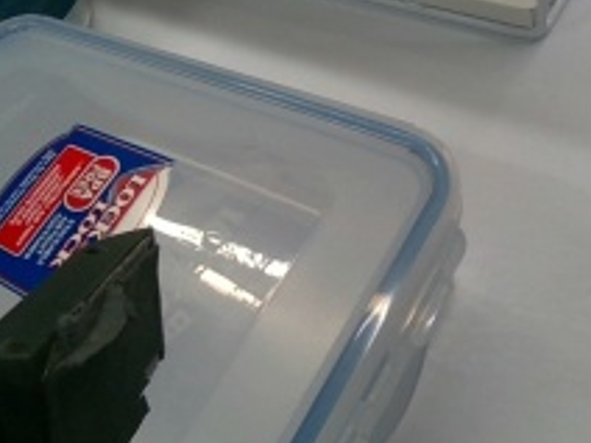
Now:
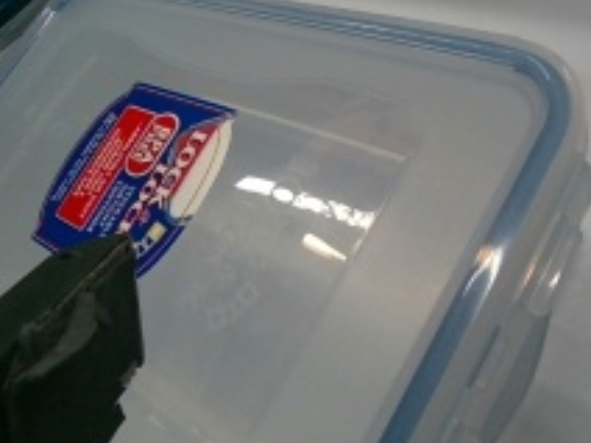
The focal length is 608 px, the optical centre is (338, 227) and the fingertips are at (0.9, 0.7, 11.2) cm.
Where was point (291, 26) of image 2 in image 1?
[225, 91]
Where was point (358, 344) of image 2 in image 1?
[272, 369]
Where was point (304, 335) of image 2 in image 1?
[226, 362]
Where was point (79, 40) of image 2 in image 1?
[16, 76]
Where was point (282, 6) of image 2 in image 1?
[218, 73]
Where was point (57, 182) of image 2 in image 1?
out of view
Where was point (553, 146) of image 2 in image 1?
[435, 215]
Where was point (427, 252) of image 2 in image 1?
[332, 296]
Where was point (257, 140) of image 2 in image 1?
[192, 189]
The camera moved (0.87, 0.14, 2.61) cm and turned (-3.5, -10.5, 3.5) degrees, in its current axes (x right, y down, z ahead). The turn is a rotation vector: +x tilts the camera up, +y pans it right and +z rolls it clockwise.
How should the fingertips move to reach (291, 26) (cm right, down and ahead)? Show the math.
In image 1: (225, 91)
Lens distortion: small
Without the rotation = (225, 91) rotated by (3.5, 10.5, -3.5) degrees = (328, 58)
Parallax in x = 328 - 291 = 37 px
Pixels from centre = 328 - 338 = -10 px
Depth = (focal length * move right - pixels from centre * move ahead) / parallax = (608 * 0.87 - (-10) * 2.61) / 37 = (528.96 - (-26.1)) / 37 = 555.06 / 37 = 15.0 cm
Right of the camera = (x - centre x) * depth / focal length = (291 - 338) * 15.0 / 608 = -1.2 cm
Down from the camera = (y - centre y) * depth / focal length = (26 - 227) * 15.0 / 608 = -5.0 cm
From the fingertips = (right, down, depth) - fingertips = (-1.2, -5.0, 15.0) - (0.9, 0.7, 11.2) = (-2.1, -5.7, 3.8) cm
If I closed now, would that point be between the fingertips? no
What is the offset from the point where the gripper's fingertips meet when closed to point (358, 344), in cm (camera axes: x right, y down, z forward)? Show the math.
In image 1: (272, 369)
Lens distortion: small
Without the rotation = (272, 369) rotated by (3.5, 10.5, -3.5) degrees = (391, 330)
Parallax in x = 391 - 358 = 33 px
Pixels from centre = 391 - 338 = 53 px
Depth = (focal length * move right - pixels from centre * move ahead) / parallax = (608 * 0.87 - 53 * 2.61) / 33 = (528.96 - 138.33) / 33 = 390.63 / 33 = 11.8 cm
Right of the camera = (x - centre x) * depth / focal length = (358 - 338) * 11.8 / 608 = 0.4 cm
Down from the camera = (y - centre y) * depth / focal length = (344 - 227) * 11.8 / 608 = 2.3 cm
From the fingertips = (right, down, depth) - fingertips = (0.4, 2.3, 11.8) - (0.9, 0.7, 11.2) = (-0.5, 1.6, 0.6) cm
If I closed now, would that point be between the fingertips? maybe
